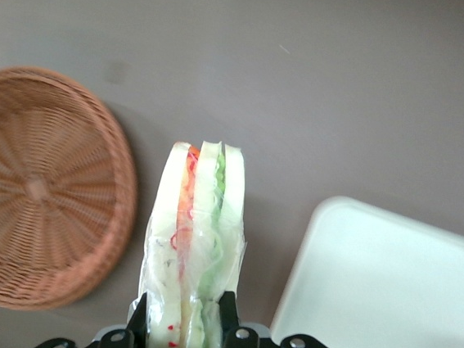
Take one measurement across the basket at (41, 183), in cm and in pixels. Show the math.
Physical size ~ 28.9 cm
Opposite edges: (40, 69), (40, 309)
Apparent size = 309 - 69 = 240 px
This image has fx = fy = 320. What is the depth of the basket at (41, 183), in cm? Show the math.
Distance from the camera = focal length * physical size / apparent size = 320 * 28.9 / 240 = 38.5 cm
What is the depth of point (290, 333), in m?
0.383
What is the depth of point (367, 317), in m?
0.369
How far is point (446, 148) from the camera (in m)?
0.357
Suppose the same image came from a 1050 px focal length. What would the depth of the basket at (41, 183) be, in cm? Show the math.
Distance from the camera = focal length * physical size / apparent size = 1050 * 28.9 / 240 = 126.4 cm
